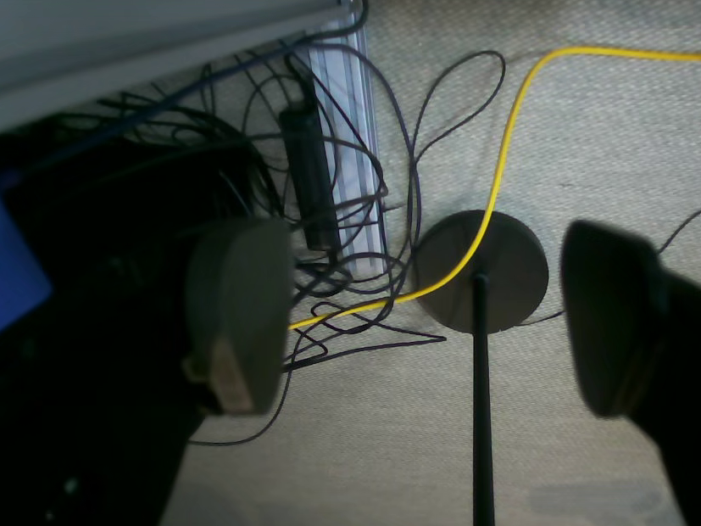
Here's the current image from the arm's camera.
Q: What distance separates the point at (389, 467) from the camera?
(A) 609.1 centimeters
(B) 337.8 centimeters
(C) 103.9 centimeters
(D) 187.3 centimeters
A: C
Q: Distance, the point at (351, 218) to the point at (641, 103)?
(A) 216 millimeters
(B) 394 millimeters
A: B
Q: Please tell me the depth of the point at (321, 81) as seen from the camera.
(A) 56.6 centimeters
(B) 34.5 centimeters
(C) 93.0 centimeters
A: A
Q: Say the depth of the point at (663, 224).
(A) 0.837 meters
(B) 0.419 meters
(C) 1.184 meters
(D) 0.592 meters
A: D
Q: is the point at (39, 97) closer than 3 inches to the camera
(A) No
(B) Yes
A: A
